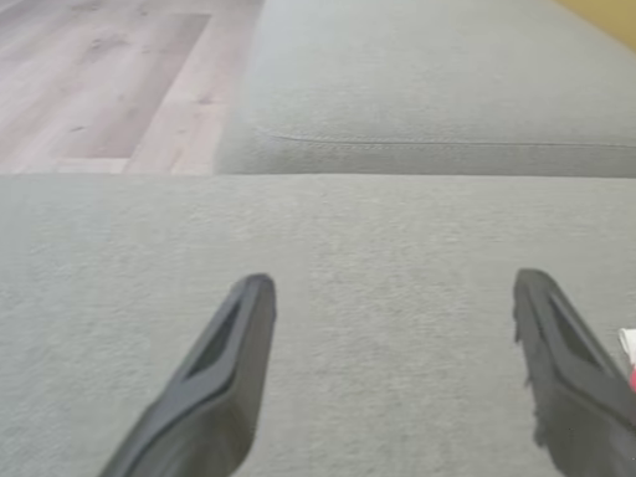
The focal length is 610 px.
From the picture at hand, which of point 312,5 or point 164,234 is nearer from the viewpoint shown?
point 164,234

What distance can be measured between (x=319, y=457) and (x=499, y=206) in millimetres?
220

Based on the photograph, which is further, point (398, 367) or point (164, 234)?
point (164, 234)

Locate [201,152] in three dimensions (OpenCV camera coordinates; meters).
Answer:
(-0.240, -0.182, 1.309)

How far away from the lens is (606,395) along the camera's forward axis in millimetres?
75

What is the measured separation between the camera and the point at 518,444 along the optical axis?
218 mm

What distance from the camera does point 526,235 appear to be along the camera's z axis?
0.341 m

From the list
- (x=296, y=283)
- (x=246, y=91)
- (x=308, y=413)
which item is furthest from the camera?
(x=246, y=91)

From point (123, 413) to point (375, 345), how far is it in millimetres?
103

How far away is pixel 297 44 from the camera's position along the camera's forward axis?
29.51 inches

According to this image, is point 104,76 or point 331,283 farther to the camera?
point 104,76

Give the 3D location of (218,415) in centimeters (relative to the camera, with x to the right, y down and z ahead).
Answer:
(-1.3, 2.3, 8.0)

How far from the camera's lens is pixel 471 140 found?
0.569m

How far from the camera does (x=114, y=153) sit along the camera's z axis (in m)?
1.304

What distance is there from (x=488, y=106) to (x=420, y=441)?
448 mm

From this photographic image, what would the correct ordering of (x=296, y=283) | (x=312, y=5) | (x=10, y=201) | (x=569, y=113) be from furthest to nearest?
(x=312, y=5) > (x=569, y=113) > (x=10, y=201) > (x=296, y=283)

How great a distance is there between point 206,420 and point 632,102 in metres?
0.658

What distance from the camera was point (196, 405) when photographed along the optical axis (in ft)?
0.259

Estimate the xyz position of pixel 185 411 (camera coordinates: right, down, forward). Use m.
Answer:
(-0.016, 0.022, 0.078)

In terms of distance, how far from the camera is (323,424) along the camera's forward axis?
0.755 feet

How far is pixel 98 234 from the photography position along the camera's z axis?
35.4 cm

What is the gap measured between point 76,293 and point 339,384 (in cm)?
14.1

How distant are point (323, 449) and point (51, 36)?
6.908 feet
